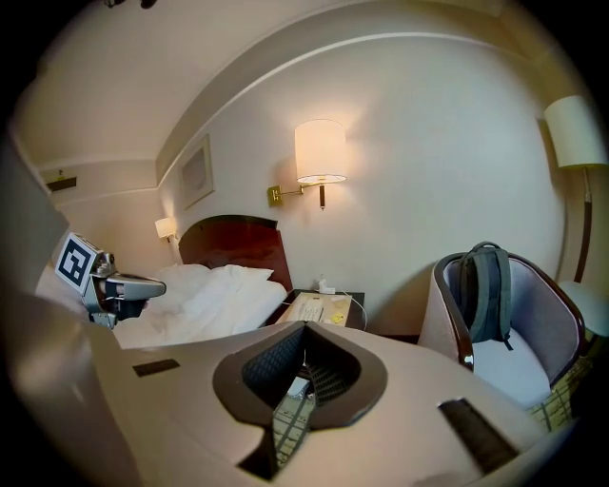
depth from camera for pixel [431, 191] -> Close to 22.0 in.
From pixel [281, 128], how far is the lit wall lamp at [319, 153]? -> roughly 19.4 in
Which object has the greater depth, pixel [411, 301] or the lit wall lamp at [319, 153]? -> Farther: pixel [411, 301]
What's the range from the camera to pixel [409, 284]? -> About 28.7 in from the camera.
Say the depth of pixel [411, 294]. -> The depth is 28.9 in.
